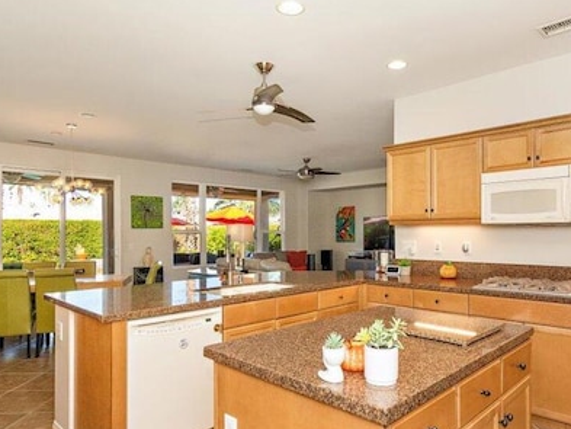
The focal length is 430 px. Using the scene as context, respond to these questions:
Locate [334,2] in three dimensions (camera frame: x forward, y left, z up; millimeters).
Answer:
(2475, -288, 1199)

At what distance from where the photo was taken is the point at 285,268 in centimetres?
666

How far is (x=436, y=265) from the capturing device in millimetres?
3959

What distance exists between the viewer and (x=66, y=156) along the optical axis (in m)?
7.00

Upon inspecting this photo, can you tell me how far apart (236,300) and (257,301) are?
198 millimetres

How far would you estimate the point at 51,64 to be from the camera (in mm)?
3505

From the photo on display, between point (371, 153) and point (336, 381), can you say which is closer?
point (336, 381)

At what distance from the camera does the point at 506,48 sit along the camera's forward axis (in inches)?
119

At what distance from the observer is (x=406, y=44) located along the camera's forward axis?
301 centimetres

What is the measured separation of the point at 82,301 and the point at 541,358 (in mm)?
2905

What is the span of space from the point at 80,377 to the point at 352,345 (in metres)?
1.97

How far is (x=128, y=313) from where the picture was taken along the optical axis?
228 centimetres

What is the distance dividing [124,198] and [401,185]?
5236 mm

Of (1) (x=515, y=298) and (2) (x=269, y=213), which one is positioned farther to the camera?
(2) (x=269, y=213)

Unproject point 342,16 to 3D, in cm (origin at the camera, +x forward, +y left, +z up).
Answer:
(264, -35, 120)

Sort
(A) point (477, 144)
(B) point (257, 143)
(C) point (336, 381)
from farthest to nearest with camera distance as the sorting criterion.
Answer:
(B) point (257, 143) → (A) point (477, 144) → (C) point (336, 381)

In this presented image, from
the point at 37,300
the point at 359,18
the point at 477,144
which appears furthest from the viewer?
the point at 37,300

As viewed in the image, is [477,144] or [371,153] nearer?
[477,144]

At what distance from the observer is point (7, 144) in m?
6.52

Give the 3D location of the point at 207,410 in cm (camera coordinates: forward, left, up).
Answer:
(266, 48, -122)

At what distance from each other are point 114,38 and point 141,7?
1.71 feet

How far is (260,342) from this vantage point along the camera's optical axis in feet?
5.41

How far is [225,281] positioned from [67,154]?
15.7ft
